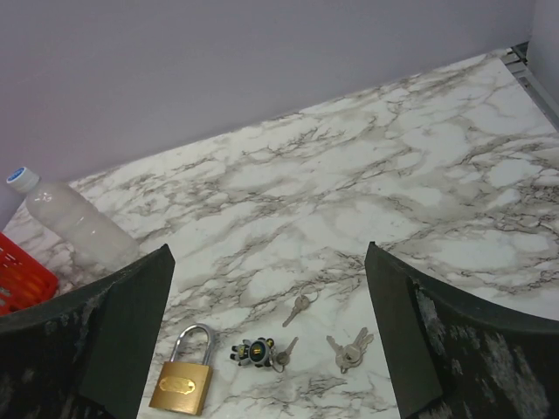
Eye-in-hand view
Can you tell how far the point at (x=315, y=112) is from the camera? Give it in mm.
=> ~649 mm
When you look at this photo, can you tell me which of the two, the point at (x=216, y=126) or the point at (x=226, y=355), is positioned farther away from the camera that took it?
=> the point at (x=216, y=126)
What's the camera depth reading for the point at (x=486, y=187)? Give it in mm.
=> ~417 mm
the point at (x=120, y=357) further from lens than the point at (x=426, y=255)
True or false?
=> false
